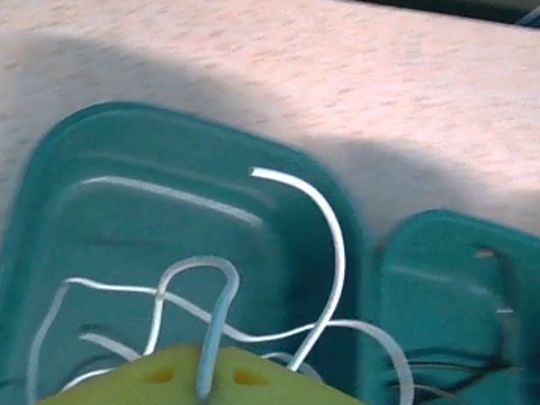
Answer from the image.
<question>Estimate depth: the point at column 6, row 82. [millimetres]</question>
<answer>295 millimetres</answer>
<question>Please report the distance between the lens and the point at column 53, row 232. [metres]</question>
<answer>0.280 metres</answer>
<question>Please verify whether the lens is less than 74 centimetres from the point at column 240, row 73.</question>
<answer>yes</answer>
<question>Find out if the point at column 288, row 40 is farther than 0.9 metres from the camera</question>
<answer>no</answer>
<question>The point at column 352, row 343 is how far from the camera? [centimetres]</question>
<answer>27.8 centimetres</answer>
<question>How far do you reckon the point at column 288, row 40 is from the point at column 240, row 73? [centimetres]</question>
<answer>4.9 centimetres</answer>
